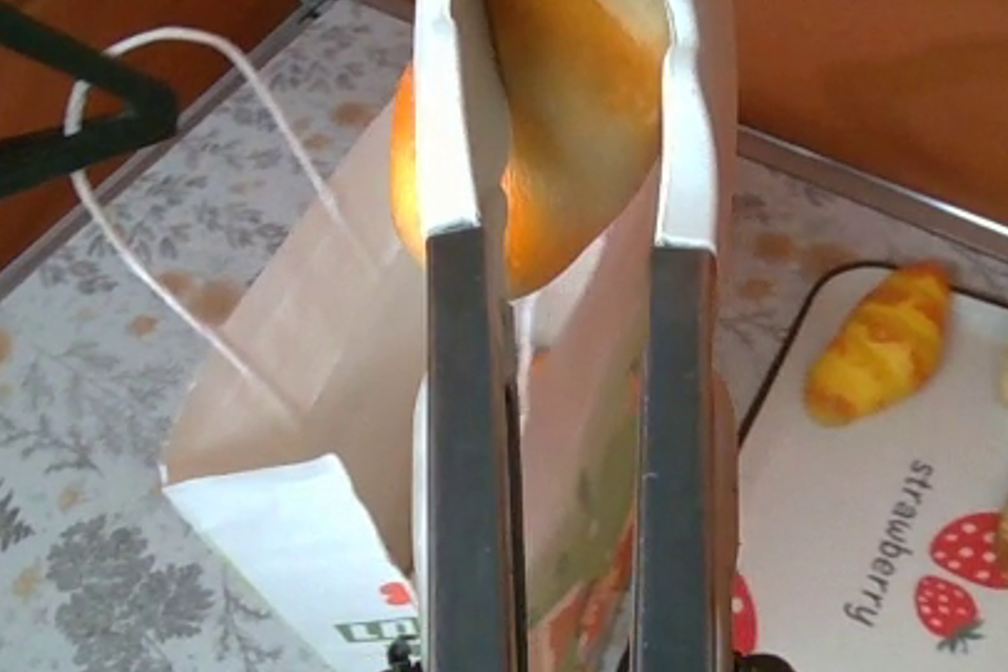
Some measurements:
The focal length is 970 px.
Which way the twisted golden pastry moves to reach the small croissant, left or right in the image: right.
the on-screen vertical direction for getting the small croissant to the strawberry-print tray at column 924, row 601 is down
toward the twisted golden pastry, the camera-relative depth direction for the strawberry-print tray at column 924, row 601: closer
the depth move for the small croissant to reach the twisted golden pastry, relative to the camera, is closer
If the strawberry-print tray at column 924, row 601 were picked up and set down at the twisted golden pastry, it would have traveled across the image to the left.
